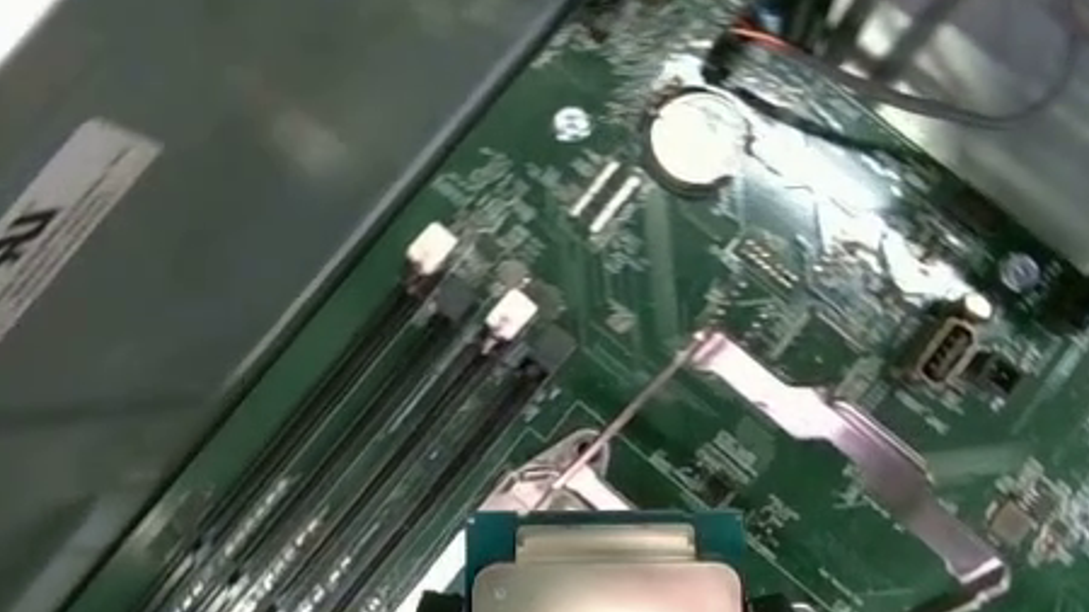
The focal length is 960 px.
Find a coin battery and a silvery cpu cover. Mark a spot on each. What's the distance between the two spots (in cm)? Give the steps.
Coin battery: pixel (695, 136), depth ≈ 20.3 cm
Silvery cpu cover: pixel (843, 451), depth ≈ 19.9 cm
Gap in the image plane ≈ 7.2 cm
Depth gap = 20.3 - 19.9 = 0.4 cm
Straight-line distance = √(gap in the image plane² + depth gap²) = √(7.2² + 0.4²) = 7.2 cm
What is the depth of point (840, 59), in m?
0.226
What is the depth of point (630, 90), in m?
0.210
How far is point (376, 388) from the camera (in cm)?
20.0
